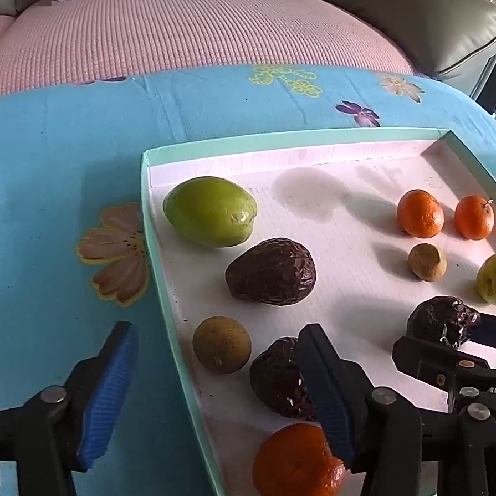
* **the orange at (295, 465) depth from viewpoint:** 4.1 inches
* **Distance (the orange at (295, 465), the pink sofa at (180, 30)):** 18.3 inches
* **nearer of the pink sofa at (180, 30) and the small brown round fruit at (220, 345):** the small brown round fruit
* **width across the small brown round fruit at (220, 345):** 1.1 inches
* **the wrinkled dark fruit at (279, 383) distance from viewpoint:** 5.0 inches
